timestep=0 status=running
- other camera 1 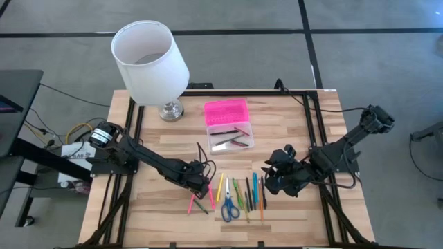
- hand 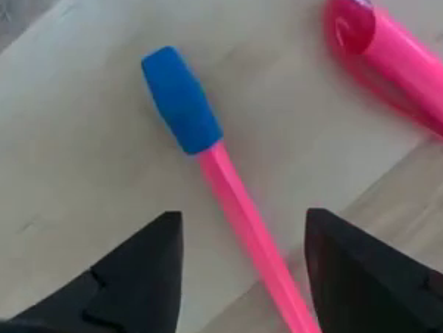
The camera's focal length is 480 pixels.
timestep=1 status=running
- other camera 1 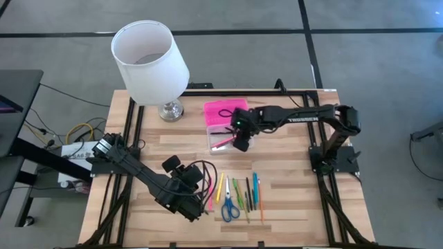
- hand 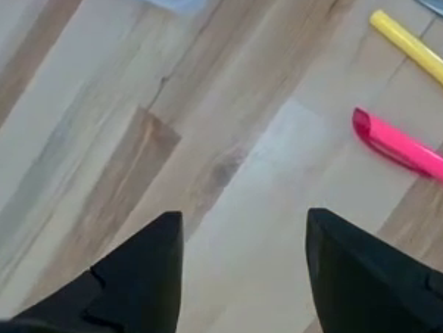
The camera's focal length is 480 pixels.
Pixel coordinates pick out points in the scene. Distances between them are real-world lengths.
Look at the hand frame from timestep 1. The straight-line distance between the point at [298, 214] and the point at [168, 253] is 20.8 cm.
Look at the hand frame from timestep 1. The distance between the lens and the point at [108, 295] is 6.6 cm.
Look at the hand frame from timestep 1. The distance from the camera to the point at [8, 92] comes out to 36.1 cm.
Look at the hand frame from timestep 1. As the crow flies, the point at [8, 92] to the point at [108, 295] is 33.9 cm.
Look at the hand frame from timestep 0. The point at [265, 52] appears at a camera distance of 11.9 cm.
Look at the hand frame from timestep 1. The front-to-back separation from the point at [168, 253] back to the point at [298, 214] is 20.1 cm.
